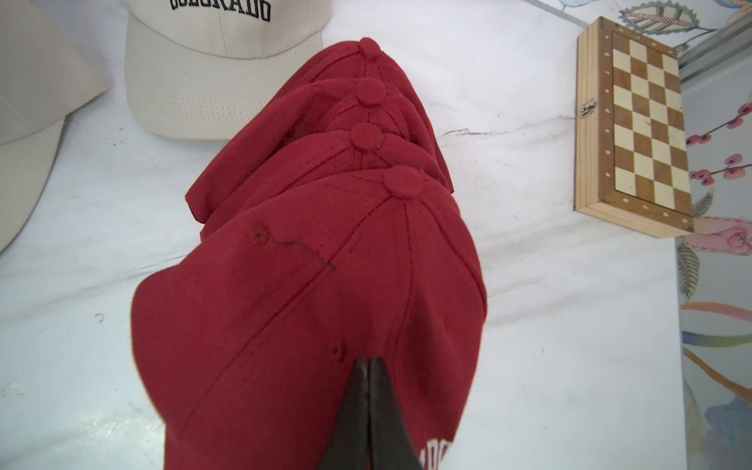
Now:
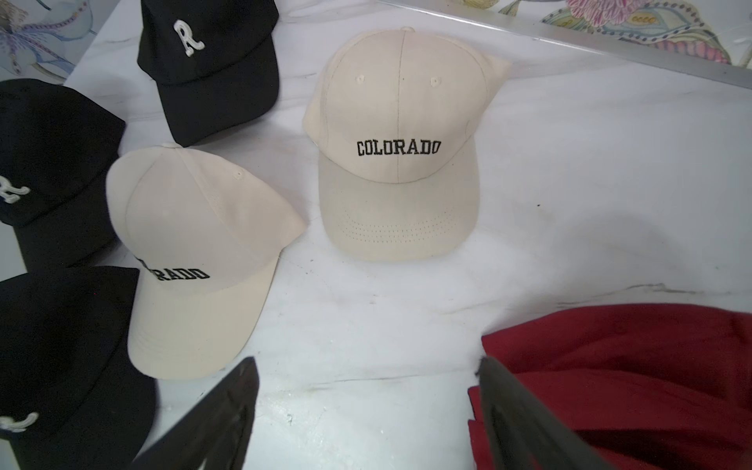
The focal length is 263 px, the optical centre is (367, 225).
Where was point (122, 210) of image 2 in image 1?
out of view
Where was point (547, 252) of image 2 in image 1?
hidden
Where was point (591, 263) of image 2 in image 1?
hidden
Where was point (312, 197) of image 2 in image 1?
[118, 56]
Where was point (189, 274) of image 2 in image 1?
out of view
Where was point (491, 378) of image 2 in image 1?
on the gripper
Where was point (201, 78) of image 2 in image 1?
out of view
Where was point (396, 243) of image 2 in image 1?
[229, 95]
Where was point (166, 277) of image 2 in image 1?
out of view
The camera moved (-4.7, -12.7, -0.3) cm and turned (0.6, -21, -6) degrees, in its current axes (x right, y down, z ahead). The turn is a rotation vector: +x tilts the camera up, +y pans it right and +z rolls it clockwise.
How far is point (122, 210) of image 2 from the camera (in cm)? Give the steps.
Same point in image 1: out of view, so can't triangulate
Depth ≈ 21.1 cm
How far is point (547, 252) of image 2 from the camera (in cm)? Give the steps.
Same point in image 1: hidden, so can't triangulate
Depth ≈ 25.8 cm
